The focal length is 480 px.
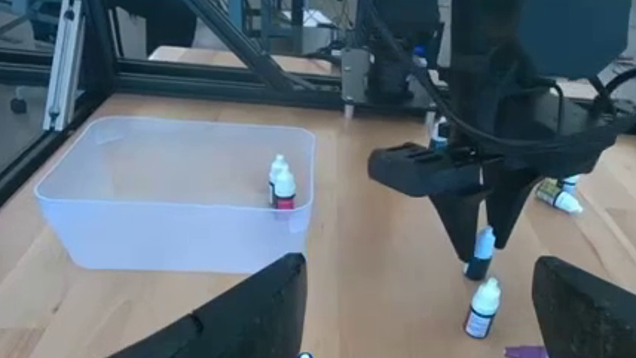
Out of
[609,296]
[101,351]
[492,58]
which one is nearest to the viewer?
[609,296]

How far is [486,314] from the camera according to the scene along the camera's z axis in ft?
1.026

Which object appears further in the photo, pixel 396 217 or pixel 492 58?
pixel 396 217

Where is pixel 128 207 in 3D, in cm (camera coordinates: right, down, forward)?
(-12.3, 1.9, 33.2)

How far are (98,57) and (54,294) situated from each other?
0.348m

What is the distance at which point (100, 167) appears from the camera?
0.424 metres

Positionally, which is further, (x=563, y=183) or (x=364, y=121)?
(x=364, y=121)

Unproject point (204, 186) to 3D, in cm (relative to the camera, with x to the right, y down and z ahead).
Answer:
(-10.4, 0.8, 46.4)

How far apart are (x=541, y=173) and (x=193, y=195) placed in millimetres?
304

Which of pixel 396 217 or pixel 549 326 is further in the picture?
pixel 396 217

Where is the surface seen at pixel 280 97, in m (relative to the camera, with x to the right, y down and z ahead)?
(-0.046, -0.105, 0.634)

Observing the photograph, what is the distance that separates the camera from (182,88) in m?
0.632

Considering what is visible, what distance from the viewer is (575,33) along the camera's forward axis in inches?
8.75

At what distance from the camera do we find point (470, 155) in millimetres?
312

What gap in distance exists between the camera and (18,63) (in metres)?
0.646

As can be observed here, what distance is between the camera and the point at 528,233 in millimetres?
429

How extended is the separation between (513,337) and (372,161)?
0.539 feet

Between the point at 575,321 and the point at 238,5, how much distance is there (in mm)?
1915

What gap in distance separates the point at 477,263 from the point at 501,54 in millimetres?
172

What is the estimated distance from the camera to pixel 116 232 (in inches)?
13.66

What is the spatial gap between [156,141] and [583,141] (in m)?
0.344

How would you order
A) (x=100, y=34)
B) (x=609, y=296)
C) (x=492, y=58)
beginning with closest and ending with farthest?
1. (x=609, y=296)
2. (x=492, y=58)
3. (x=100, y=34)

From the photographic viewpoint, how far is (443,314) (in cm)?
34.5
